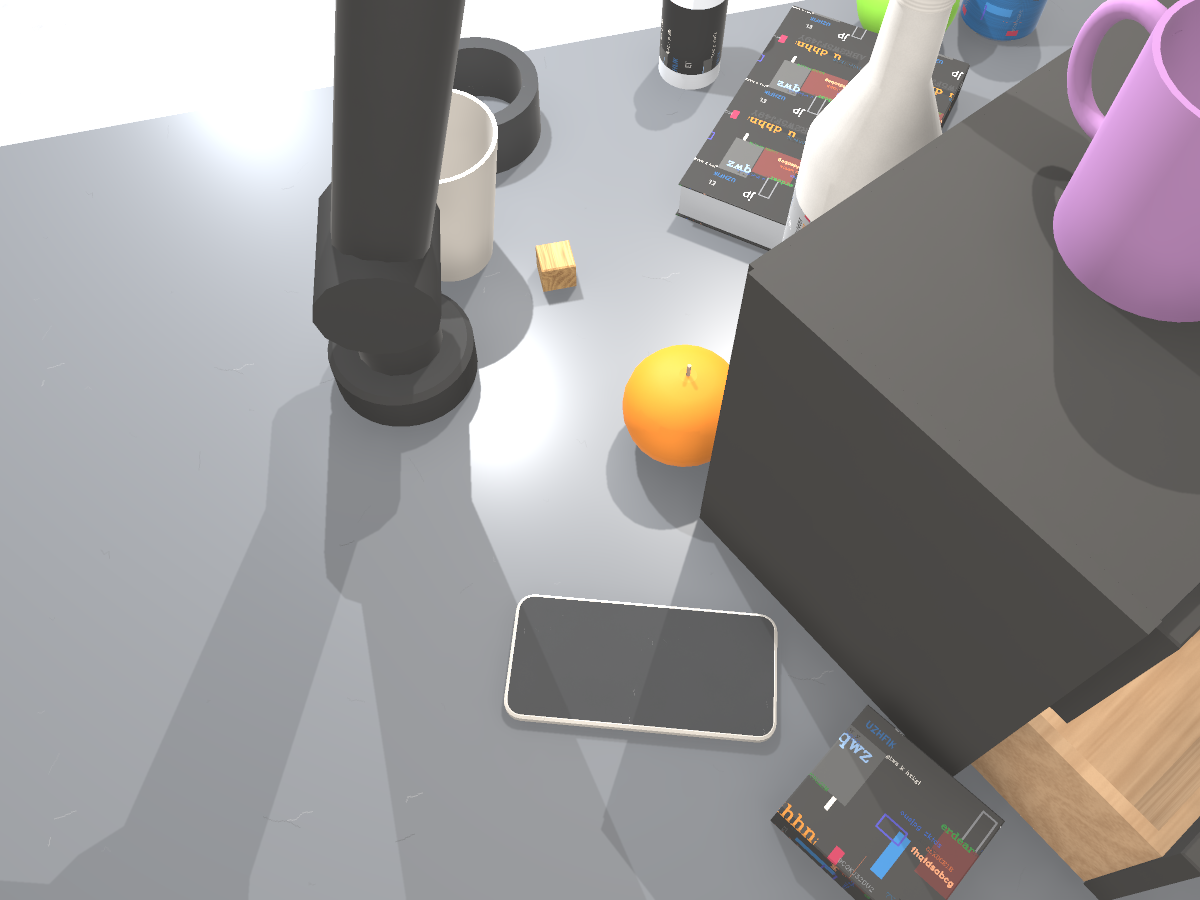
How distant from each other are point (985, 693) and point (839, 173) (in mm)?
275

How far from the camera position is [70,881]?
1.858 feet

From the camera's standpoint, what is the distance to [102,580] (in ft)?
2.135

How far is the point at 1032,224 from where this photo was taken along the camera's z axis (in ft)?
1.546

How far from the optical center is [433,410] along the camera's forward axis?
0.693 meters

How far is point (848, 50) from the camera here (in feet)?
2.745

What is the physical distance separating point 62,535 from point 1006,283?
0.572 meters

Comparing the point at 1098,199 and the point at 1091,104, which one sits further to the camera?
the point at 1091,104

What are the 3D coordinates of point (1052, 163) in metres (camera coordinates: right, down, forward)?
(0.211, -0.133, 0.489)

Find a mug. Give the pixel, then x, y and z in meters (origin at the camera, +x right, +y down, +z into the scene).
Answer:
(1138, 167), at (0.206, -0.108, 0.402)

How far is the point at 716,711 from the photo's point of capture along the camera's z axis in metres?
0.604

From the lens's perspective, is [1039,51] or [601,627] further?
[1039,51]

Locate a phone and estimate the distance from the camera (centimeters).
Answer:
[643,668], 61.6 centimeters

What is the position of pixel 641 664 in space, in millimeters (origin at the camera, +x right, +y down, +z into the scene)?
(24, 126, 617)

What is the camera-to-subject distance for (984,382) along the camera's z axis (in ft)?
1.411

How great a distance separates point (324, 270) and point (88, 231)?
1.004 ft

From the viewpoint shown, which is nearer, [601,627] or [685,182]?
[601,627]

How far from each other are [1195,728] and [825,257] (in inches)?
14.43

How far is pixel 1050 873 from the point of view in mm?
570
